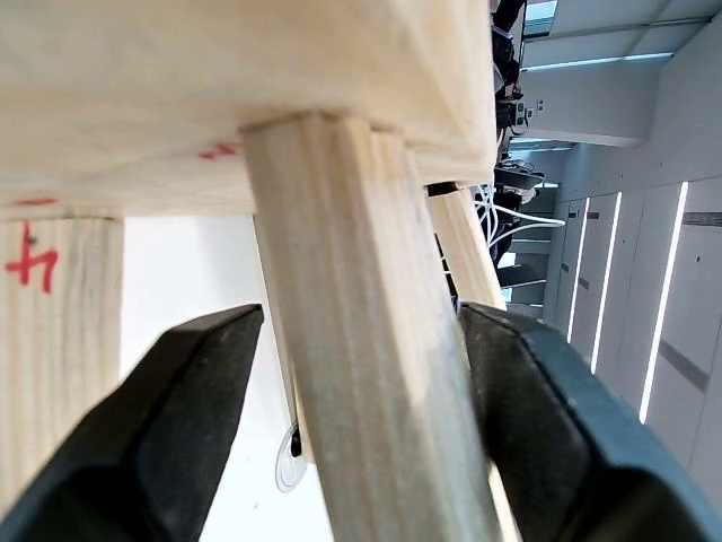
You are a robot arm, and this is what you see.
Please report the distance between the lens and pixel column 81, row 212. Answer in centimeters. 11.0cm
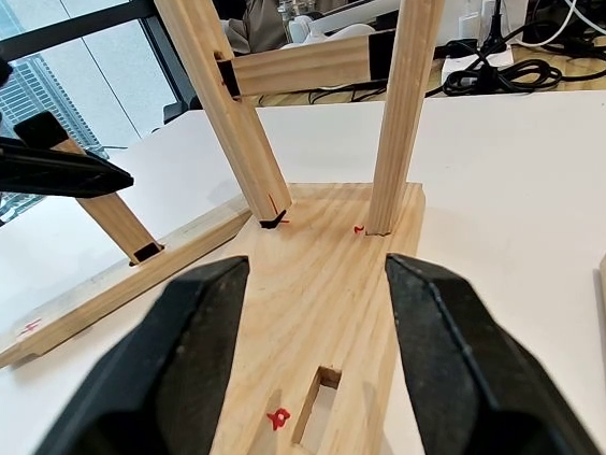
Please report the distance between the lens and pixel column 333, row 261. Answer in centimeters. 21.7cm
